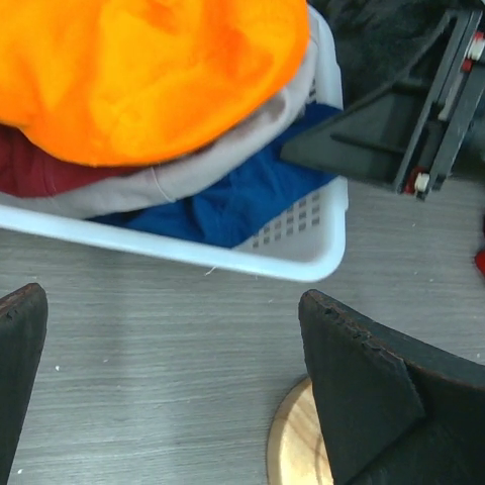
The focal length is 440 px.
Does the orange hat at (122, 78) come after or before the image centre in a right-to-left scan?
after
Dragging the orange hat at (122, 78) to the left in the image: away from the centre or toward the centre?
away from the centre
